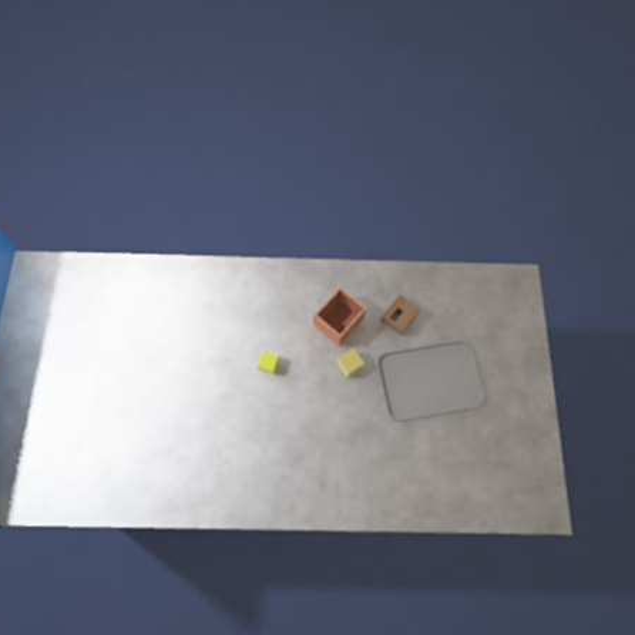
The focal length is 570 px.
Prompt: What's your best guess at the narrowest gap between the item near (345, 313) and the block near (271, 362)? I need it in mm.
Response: 104

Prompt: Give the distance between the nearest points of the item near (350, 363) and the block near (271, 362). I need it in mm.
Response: 122

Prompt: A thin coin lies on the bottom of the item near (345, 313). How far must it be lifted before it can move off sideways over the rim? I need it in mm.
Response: 65

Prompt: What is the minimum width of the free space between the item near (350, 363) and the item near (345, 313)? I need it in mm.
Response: 27

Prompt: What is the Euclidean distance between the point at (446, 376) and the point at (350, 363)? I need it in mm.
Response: 207

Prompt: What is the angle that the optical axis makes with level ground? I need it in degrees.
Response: 72

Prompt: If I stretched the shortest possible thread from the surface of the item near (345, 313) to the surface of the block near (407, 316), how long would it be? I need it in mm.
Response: 36

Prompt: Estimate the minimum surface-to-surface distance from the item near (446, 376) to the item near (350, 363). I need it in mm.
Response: 28

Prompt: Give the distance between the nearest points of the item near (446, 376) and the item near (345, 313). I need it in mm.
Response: 78

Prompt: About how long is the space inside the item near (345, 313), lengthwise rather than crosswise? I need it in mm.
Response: 74

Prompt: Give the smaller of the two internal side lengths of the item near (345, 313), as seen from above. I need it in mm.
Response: 63

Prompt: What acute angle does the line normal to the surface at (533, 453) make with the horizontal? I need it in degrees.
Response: 90

